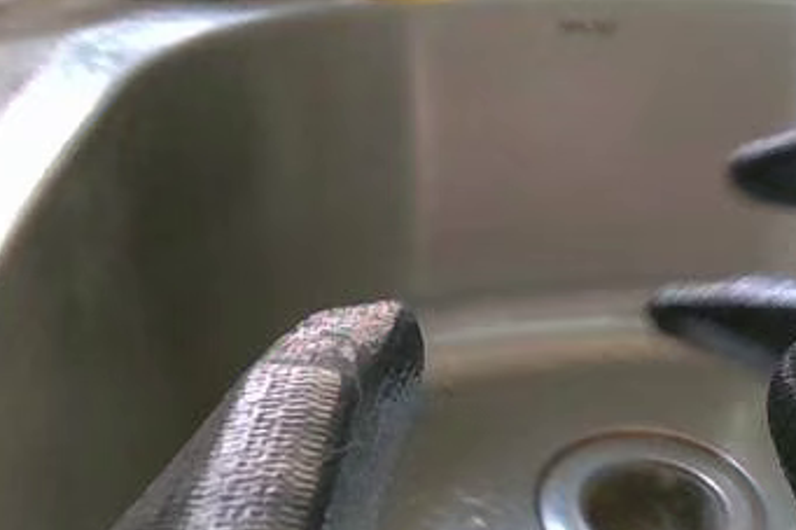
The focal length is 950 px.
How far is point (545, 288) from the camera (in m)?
0.528
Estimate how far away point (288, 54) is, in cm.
40.8
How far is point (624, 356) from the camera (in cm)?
52.8
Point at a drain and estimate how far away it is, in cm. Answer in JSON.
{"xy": [633, 498], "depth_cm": 44.5}
